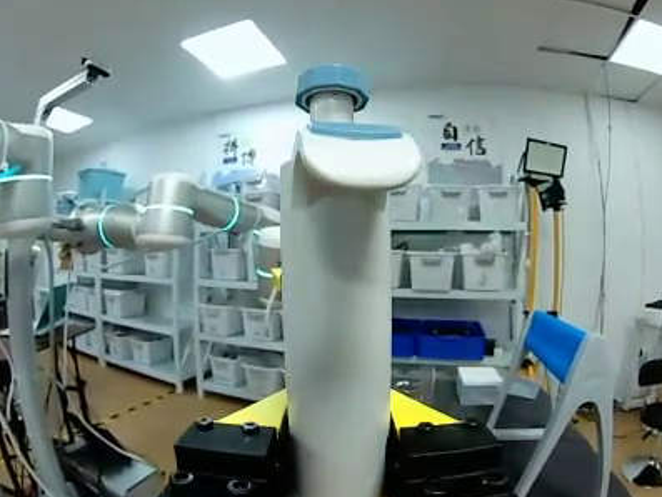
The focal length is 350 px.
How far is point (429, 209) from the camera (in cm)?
220.4
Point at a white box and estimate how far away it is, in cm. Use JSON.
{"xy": [431, 267], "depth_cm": 203.9}
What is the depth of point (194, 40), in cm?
192.5
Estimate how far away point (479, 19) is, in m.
1.691
